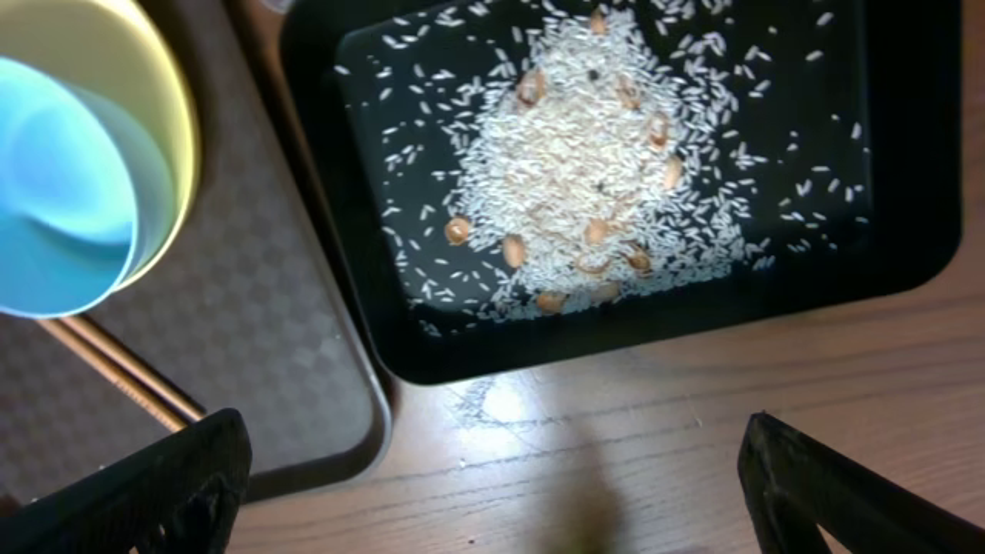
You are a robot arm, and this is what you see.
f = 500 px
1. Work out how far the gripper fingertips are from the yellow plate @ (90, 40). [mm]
It measures 296 mm.
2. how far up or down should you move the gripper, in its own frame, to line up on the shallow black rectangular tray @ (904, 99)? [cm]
Move the gripper 5.1 cm up.
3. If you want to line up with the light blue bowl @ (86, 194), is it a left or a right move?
Left!
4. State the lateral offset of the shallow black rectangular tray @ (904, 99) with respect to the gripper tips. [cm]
About 18.6 cm right.
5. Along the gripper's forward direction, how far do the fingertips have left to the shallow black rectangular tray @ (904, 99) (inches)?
The shallow black rectangular tray @ (904, 99): 6.5 in.
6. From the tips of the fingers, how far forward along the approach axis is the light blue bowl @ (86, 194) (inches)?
7.6 in from the fingertips.
